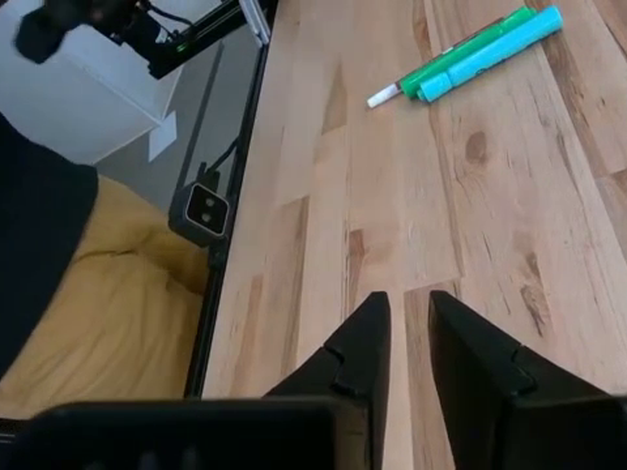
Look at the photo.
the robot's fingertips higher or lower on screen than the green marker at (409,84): lower
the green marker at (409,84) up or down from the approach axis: up
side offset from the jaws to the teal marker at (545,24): right: 0.122 meters
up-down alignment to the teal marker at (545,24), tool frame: up: 0.094 meters
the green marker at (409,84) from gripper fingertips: 0.301 meters
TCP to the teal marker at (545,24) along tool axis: 0.263 meters
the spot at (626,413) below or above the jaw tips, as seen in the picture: below
